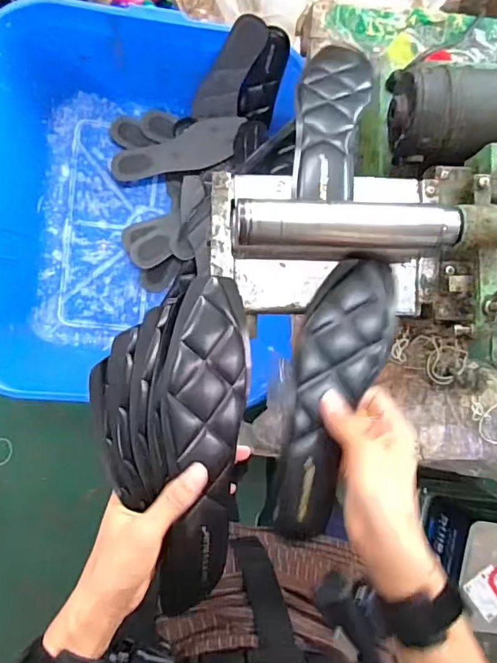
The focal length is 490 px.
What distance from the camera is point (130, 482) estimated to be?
0.340m

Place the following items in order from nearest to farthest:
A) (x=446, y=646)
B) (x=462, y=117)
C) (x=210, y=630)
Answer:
(x=446, y=646)
(x=210, y=630)
(x=462, y=117)

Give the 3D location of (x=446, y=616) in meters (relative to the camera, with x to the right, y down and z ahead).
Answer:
(0.132, 0.190, 0.330)

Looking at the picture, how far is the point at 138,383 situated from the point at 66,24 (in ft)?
2.288

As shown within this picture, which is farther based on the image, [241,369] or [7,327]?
[7,327]

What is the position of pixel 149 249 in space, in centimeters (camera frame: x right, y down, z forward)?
(-17.4, -14.4, 87.1)

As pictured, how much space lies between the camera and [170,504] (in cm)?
33.1

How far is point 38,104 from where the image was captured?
839 mm

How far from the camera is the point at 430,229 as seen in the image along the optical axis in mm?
392

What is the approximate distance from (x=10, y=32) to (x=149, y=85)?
0.226m

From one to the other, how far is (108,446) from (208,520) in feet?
0.312

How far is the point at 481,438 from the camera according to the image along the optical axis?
678 millimetres

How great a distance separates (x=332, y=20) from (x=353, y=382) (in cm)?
51.2

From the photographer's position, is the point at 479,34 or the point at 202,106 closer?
the point at 479,34

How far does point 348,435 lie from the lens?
1.236 feet

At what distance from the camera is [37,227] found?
2.837ft

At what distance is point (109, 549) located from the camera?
329 millimetres

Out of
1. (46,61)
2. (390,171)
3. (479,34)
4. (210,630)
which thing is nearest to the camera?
(210,630)

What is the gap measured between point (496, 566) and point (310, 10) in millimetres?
1113

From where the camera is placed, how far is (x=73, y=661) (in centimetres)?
31.4

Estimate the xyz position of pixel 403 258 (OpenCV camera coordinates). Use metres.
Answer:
(0.136, -0.064, 0.433)

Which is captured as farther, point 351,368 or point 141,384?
point 351,368

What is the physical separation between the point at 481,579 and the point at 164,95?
1166 millimetres
